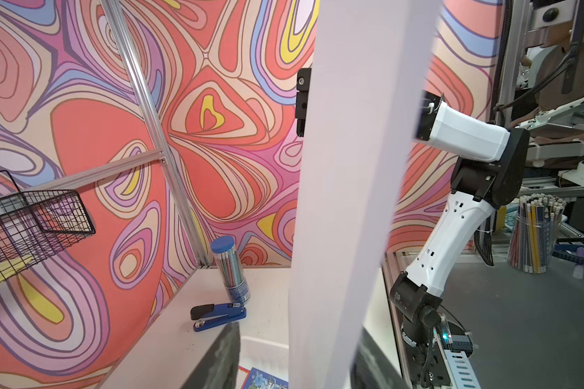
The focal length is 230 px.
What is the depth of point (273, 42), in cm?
63.9
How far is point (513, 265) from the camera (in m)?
0.650
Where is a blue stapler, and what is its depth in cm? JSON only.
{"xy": [212, 315], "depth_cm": 67.2}
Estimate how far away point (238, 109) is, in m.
0.734
